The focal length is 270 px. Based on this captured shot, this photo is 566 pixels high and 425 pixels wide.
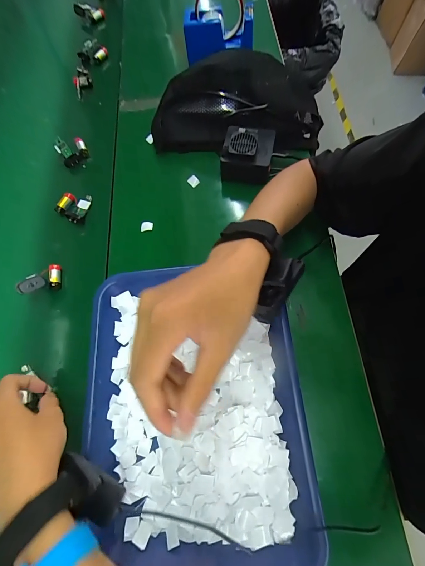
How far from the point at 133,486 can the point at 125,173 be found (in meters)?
0.485

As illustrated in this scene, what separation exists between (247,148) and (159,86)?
634 millimetres

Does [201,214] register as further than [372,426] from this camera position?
Yes

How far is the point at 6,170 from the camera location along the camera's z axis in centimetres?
48.7

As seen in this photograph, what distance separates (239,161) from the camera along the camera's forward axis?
1.333 feet

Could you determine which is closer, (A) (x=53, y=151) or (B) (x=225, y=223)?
(A) (x=53, y=151)

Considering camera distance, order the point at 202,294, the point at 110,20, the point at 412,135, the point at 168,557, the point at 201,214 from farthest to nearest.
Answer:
the point at 110,20 → the point at 201,214 → the point at 168,557 → the point at 412,135 → the point at 202,294

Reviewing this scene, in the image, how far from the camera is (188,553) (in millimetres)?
273

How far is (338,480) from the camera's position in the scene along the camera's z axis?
11.67 inches

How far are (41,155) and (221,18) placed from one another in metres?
0.424

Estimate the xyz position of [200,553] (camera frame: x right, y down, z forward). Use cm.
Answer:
(-1.2, 27.6, 27.2)

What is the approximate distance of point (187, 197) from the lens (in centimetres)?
56.3

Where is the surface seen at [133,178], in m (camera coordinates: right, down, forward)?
(-0.151, -0.200, 0.512)

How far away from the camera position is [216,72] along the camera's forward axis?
17.02 inches

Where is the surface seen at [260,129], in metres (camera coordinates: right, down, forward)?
(0.076, -0.243, 0.423)

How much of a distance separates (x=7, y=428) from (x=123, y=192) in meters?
0.430

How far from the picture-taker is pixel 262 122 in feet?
1.372

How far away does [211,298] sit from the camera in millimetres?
179

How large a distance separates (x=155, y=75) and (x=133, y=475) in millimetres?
961

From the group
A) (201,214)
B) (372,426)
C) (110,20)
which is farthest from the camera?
(110,20)

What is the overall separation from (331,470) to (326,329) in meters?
0.161

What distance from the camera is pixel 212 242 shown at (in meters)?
0.673
